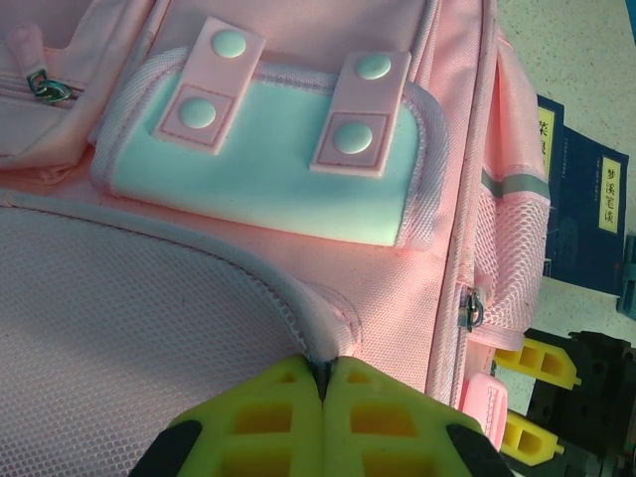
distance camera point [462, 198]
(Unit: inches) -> 6.0 inches
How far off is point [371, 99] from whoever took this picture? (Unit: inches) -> 5.7 inches
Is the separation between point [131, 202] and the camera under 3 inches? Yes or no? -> no
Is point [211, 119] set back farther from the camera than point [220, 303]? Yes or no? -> yes
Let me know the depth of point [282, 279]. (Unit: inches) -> 4.0 inches
